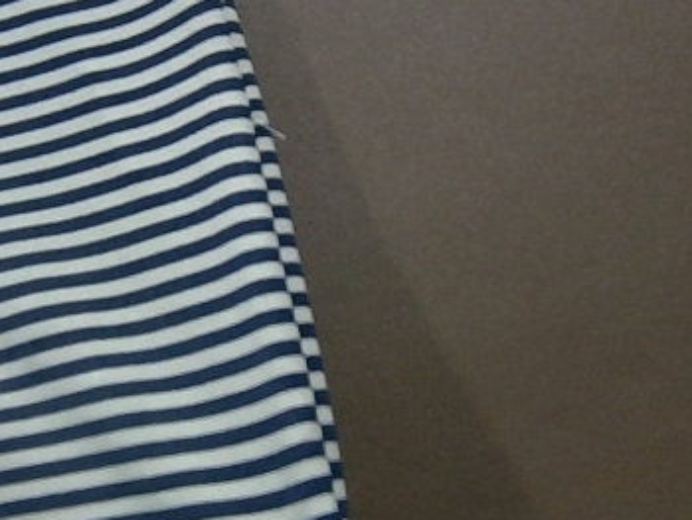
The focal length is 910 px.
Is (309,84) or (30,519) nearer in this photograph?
(30,519)

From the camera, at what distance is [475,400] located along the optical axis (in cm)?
19.2

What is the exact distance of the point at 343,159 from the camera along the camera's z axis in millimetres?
201

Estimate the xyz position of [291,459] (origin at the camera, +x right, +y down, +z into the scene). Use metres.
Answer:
(-0.010, 0.037, 0.172)

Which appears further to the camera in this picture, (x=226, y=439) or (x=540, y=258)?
(x=540, y=258)

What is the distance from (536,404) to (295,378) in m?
0.051

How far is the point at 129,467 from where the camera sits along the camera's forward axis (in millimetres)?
178

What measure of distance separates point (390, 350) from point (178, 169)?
2.32 inches

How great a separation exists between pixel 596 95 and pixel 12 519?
0.150 m

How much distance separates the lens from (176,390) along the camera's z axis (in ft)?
0.591

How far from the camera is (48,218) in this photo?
0.192 m

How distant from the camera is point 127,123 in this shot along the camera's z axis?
19.5 cm

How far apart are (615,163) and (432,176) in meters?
0.039

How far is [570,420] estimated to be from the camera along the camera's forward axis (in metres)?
0.191

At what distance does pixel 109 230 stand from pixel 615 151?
109mm

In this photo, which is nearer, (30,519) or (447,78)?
(30,519)

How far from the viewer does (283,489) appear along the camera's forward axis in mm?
172

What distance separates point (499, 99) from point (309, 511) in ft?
0.315

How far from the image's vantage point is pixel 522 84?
0.202 metres

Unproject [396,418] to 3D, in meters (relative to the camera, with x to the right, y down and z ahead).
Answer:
(0.010, 0.033, 0.192)

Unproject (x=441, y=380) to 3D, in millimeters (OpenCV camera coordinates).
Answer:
(20, 25, 193)
